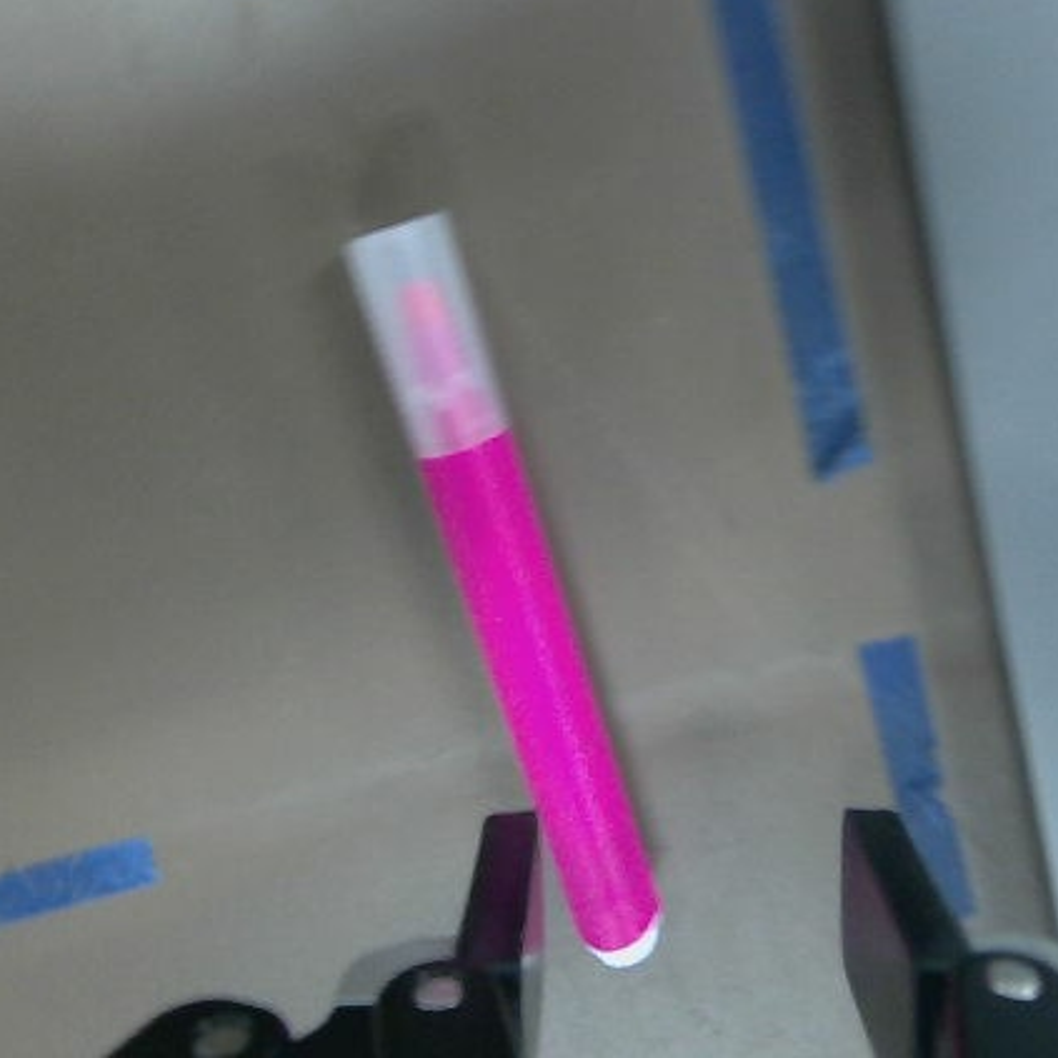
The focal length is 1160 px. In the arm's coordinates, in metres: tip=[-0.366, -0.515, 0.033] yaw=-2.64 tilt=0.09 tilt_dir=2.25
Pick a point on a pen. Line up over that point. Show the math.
Pen: pixel (406, 268)
Spot straight below the gripper: (666, 729)
Offset right in the picture: about -0.040 m
Offset up in the picture: about 0.083 m
Picture right, in the arm's axes = (cos(yaw), sin(yaw)) = (cos(-2.64), sin(-2.64)) = (-0.877, -0.481)
Picture up, in the arm's axes = (-sin(yaw), cos(yaw)) = (0.481, -0.877)
Move = offset right * picture right + offset up * picture up = -0.040 * (-0.877, -0.481) + 0.083 * (0.481, -0.877) = (0.075, -0.054) m
Goal = tip + move = (-0.366, -0.515) + (0.075, -0.054) = (-0.291, -0.569) m
Length of the move = sqrt(0.075^2 + (-0.054)^2) = 0.092 m
Lined up before the move (within 0.02 m)? 0.092 >= 0.02, so no
